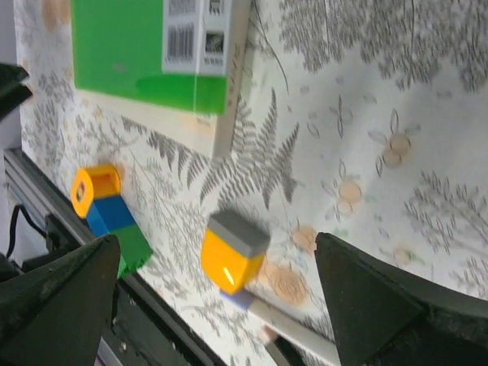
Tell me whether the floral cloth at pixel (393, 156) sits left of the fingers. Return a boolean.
false
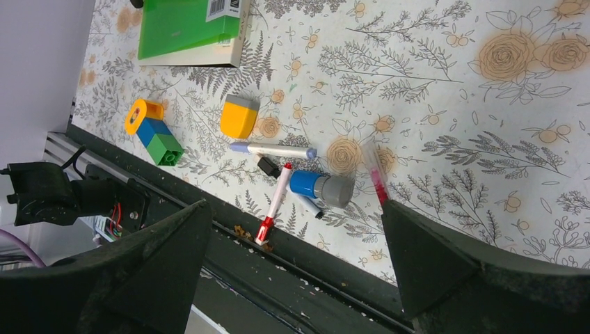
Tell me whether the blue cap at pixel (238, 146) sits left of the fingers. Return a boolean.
true
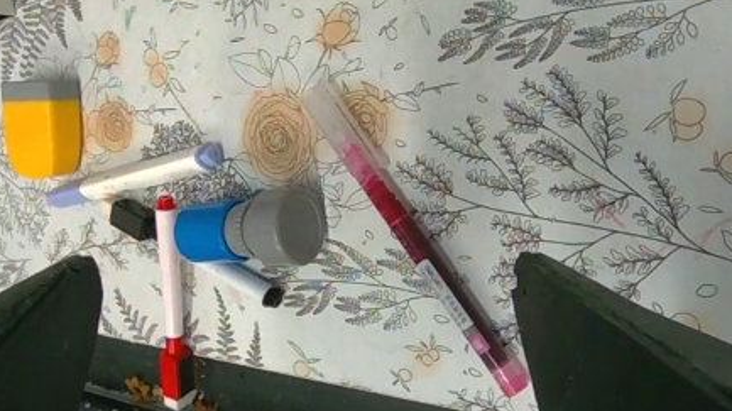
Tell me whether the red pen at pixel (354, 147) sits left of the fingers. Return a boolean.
false
